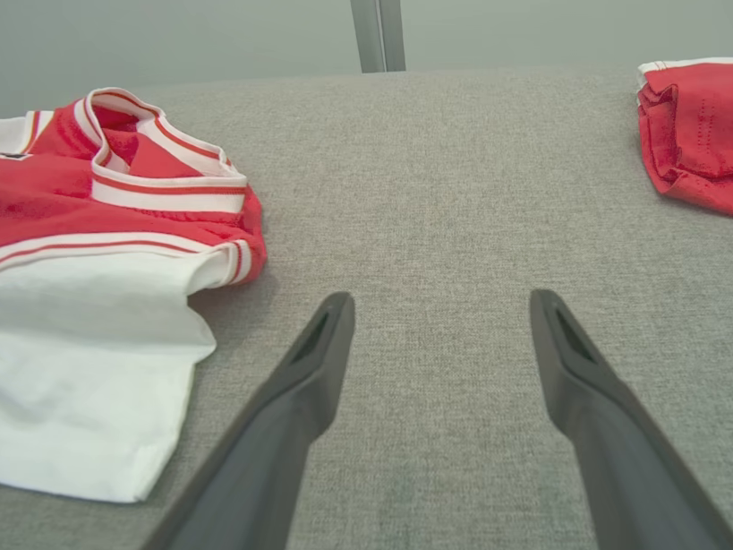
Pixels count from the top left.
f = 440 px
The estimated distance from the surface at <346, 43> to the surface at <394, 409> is 26.7 inches.
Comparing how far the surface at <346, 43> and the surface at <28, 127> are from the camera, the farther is the surface at <346, 43>.
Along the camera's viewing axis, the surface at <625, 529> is 2.3 inches out.
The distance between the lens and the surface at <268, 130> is 12.7 inches.
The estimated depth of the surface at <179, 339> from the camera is 7.4 inches.
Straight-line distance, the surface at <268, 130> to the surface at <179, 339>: 7.3 inches.
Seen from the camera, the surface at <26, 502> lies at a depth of 6.5 inches.
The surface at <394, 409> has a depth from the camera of 6.4 inches.
